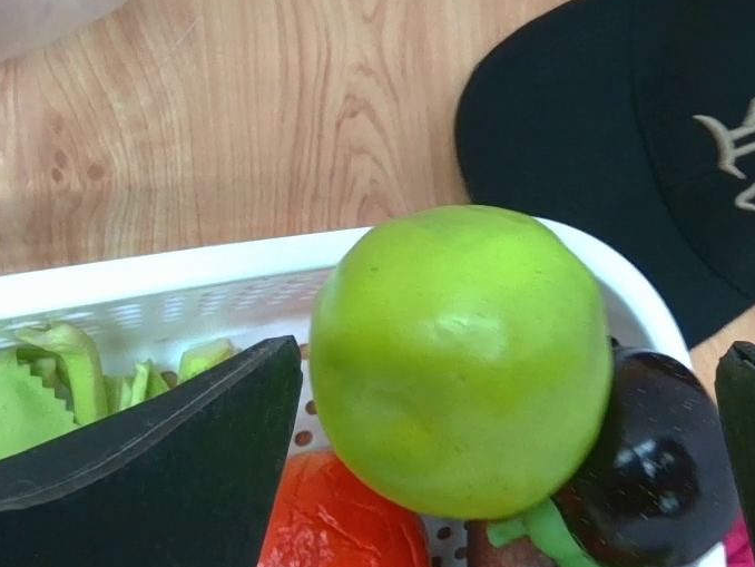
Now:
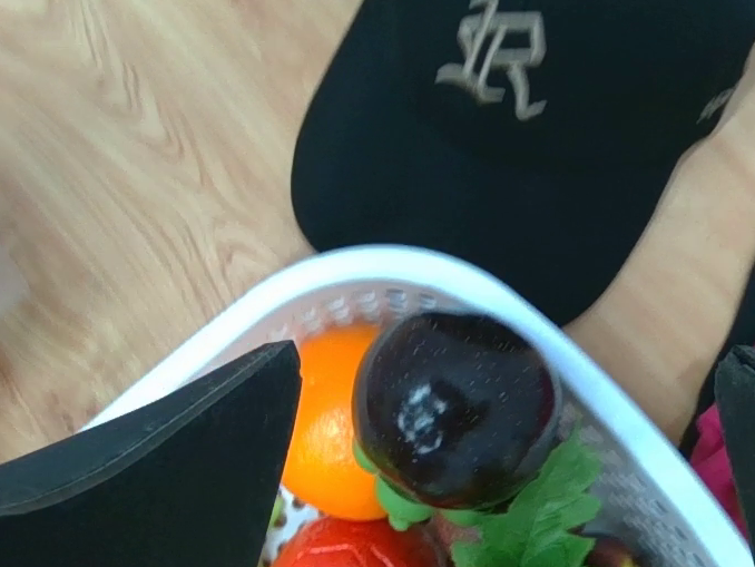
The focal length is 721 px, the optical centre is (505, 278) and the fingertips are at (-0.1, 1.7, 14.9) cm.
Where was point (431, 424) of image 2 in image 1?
[653, 472]
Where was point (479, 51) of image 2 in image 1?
out of view
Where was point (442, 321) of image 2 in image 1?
[678, 370]
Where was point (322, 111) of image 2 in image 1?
[530, 43]
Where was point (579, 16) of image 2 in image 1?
out of view
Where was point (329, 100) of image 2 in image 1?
[543, 36]
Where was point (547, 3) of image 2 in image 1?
out of view
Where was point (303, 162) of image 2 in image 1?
[489, 78]
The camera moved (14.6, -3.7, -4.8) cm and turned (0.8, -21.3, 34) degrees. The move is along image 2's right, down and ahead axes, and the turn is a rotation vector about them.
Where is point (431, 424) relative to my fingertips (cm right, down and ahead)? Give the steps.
Match in image 1: (653, 472)
Lens distortion: small
Without the rotation = (653, 472) rotated by (-0.8, 21.3, -34) degrees = (1068, 294)
Parallax in x = 1068 − 431 = 637 px
Pixels from centre = 1068 − 505 = 563 px
Depth = (focal length × move right − pixels from centre × move ahead) / parallax = (721 × 14.6 − 563 × (-4.8)) / 637 = (10526.6 − (-2702.4)) / 637 = 13229 / 637 = 20.8 cm
Right of the camera = (x − centre x) × depth / focal length = (431 − 505) × 20.8 / 721 = -2.1 cm
Down from the camera = (y − centre y) × depth / focal length = (424 − 278) × 20.8 / 721 = 4.2 cm
From the fingertips = (right, down, depth) − fingertips = (-2.1, 4.2, 20.8) − (-0.1, 1.7, 14.9) = (-2.0, 2.5, 5.9) cm
Between the fingers? no
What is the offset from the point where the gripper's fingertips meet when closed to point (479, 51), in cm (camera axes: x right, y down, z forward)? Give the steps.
Match in image 1: out of view, so can't triangulate
Depth ≈ 27.4 cm
Right of the camera = (x − centre x) × depth / focal length = (479 − 505) × 27.4 / 721 = -1.0 cm
Down from the camera = (y − centre y) × depth / focal length = (51 − 278) × 27.4 / 721 = -8.6 cm
From the fingertips = (right, down, depth) − fingertips = (-1.0, -8.6, 27.4) − (-0.1, 1.7, 14.9) = (-0.9, -10.3, 12.5) cm
Between the fingers? no
